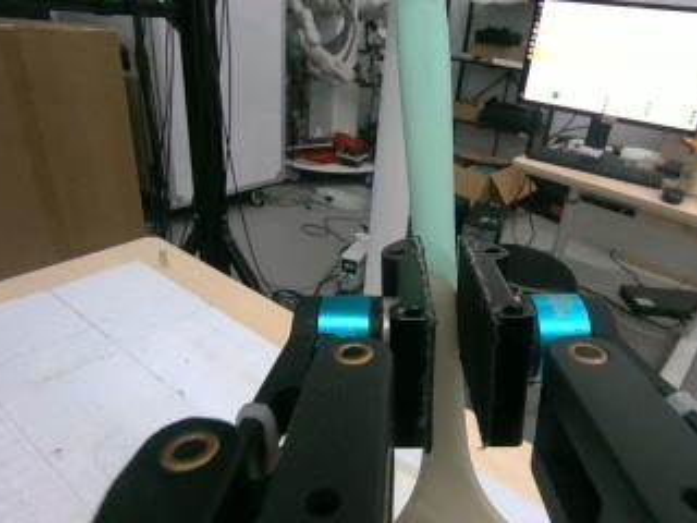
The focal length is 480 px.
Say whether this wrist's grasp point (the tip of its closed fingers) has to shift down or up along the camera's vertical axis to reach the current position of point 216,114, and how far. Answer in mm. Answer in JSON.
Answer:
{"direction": "up", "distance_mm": 441}

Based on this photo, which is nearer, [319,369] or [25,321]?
[319,369]

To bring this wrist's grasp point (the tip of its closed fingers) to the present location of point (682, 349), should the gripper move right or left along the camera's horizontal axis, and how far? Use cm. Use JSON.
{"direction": "right", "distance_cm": 119.8}

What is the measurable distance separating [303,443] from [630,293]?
7.882ft

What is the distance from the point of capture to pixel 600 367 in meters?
0.062

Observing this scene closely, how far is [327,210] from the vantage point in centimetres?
276.8

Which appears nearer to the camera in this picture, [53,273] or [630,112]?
[53,273]

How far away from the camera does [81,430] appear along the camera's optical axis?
0.498 m

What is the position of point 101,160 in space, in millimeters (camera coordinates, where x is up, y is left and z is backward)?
(394, 953, -1923)

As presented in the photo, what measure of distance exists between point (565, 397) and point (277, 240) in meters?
2.359

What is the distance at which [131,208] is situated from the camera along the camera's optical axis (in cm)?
209.1

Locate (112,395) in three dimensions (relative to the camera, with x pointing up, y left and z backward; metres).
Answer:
(-0.147, 0.258, -0.543)

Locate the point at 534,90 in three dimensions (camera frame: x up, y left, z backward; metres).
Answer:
(0.620, -0.675, -1.656)

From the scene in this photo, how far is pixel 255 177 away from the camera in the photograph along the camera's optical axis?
9.320ft

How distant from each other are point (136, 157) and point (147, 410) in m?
1.913

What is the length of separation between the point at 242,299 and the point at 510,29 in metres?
2.958

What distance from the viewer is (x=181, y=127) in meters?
2.109

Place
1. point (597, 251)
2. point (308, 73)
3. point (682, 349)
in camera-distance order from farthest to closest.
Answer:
point (308, 73)
point (597, 251)
point (682, 349)

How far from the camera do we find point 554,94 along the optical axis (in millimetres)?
1621

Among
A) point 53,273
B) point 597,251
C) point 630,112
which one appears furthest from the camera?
point 597,251

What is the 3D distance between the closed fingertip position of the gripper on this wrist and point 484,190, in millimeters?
2599

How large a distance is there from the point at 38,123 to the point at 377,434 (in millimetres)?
2046

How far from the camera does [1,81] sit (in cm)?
161.4

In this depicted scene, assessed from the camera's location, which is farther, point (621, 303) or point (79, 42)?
point (621, 303)

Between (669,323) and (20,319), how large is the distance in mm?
2234

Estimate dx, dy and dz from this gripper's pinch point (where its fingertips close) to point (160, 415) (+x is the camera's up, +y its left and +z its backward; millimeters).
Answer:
(-156, 217, -408)

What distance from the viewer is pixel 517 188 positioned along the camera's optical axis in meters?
2.719
